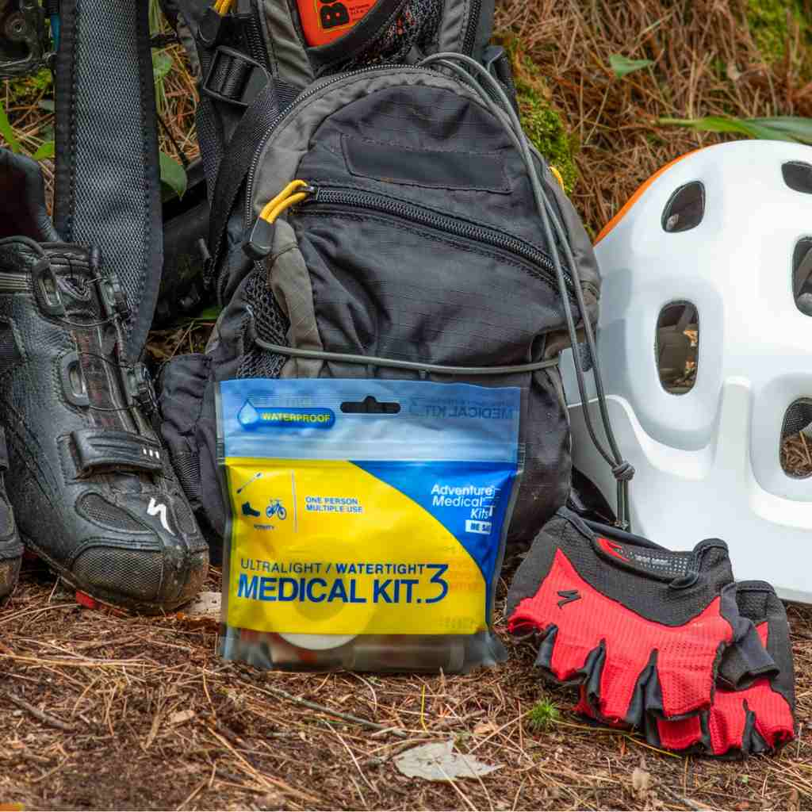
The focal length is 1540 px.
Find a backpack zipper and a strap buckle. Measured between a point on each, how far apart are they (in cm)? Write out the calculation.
Backpack zipper: at (436, 224), depth ≈ 93.1 cm
Strap buckle: at (234, 77), depth ≈ 100.4 cm
Difference in the image plane ≈ 16.7 cm
Depth difference = 100.4 - 93.1 = 7.3 cm
Total distance = √(difference in the image plane² + depth difference²) = √(16.7² + 7.3²) = 18.2 cm
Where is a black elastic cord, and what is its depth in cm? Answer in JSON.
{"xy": [549, 225], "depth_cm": 96.0}
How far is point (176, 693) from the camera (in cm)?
79.2
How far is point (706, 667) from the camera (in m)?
0.812
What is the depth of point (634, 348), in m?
1.056
